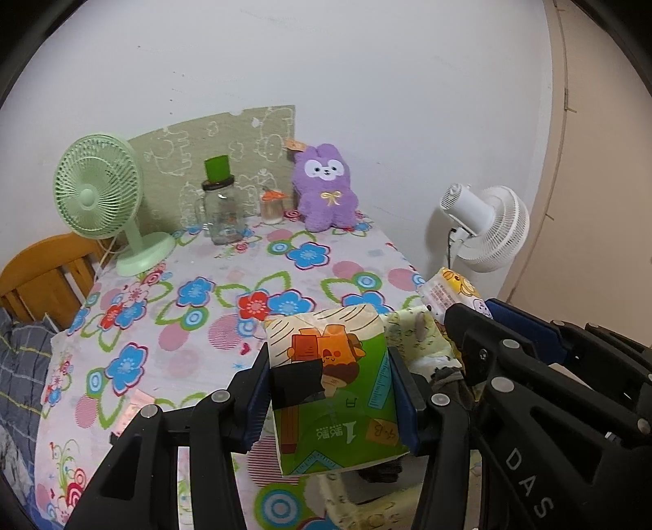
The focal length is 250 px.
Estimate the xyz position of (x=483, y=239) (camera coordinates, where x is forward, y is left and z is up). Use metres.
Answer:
(0.620, -0.448, 0.131)

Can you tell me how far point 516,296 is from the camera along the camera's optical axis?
1030 mm

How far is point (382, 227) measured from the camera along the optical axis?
77.0 cm

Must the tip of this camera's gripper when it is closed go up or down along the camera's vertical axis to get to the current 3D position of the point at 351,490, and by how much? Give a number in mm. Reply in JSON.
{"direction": "down", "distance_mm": 136}

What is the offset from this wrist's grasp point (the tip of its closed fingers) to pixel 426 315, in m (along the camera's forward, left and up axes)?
(0.094, -0.092, 0.006)

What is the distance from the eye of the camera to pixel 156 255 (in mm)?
463

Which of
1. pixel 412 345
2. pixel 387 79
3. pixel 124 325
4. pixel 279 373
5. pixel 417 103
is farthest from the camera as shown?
pixel 417 103

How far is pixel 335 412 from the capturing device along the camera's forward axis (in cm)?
8.9

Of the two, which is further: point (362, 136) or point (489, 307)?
point (362, 136)

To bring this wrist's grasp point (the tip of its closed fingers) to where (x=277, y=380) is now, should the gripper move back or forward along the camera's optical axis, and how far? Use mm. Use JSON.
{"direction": "back", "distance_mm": 35}

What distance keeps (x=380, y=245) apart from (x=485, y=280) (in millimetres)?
922

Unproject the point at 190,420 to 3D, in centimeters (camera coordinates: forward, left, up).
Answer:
(6.0, 4.2, -4.2)

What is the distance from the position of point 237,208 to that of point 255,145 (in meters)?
0.181

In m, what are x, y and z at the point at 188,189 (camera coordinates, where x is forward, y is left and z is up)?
(0.536, 0.357, 0.244)

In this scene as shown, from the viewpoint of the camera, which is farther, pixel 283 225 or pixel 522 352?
pixel 283 225

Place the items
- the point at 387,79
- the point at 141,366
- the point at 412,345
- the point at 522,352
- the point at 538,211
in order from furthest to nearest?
the point at 538,211
the point at 387,79
the point at 141,366
the point at 412,345
the point at 522,352

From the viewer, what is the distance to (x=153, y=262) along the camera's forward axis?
454 millimetres

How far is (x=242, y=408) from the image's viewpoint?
69 millimetres

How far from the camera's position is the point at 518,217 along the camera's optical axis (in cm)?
51.8

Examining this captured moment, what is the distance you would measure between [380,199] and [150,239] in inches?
25.56

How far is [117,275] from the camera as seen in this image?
43.0 cm

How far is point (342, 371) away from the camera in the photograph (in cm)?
9.9

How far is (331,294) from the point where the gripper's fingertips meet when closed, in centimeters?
25.6

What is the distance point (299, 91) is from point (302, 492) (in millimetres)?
715

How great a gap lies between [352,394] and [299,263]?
0.370 meters

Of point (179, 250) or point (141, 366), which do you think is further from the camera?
point (179, 250)

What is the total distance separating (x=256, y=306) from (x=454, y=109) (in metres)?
0.782
